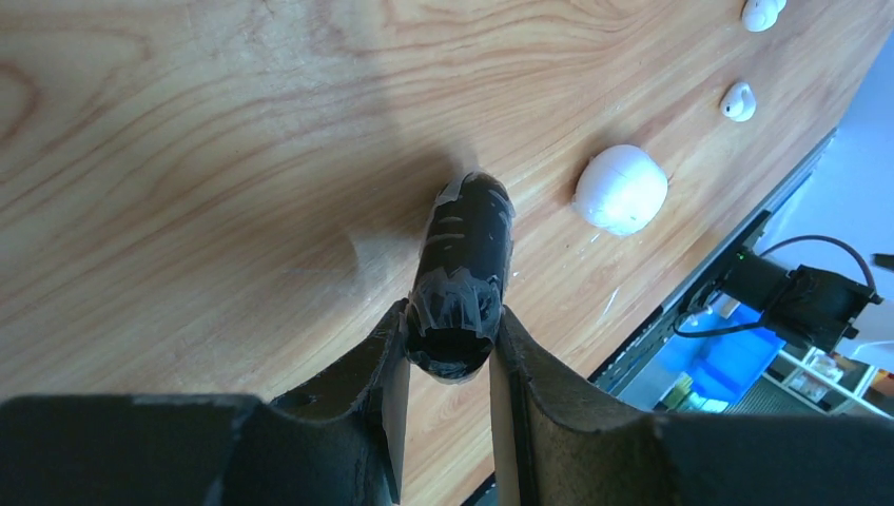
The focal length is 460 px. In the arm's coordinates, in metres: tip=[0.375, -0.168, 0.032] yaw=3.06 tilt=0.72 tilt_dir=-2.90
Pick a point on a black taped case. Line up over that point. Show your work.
Black taped case: at (465, 237)
Going straight down, the gripper lands at: (405, 270)
Error right in the image ≈ -0.002 m
Error up in the image ≈ 0.036 m
Image right, in the arm's axes = (cos(yaw), sin(yaw)) = (cos(3.06), sin(3.06)) = (-0.997, 0.082)
Image up, in the arm's axes = (-sin(yaw), cos(yaw)) = (-0.082, -0.997)
Move = error right × image right + error up × image up = -0.002 × (-0.997, 0.082) + 0.036 × (-0.082, -0.997) = (-0.001, -0.036) m
New position = tip + move = (0.375, -0.168) + (-0.001, -0.036) = (0.374, -0.204) m
Length of the move = √((-0.001)² + (-0.036)²) = 0.036 m
Lined up before the move (within 0.02 m)? 0.036 ≥ 0.02, so no
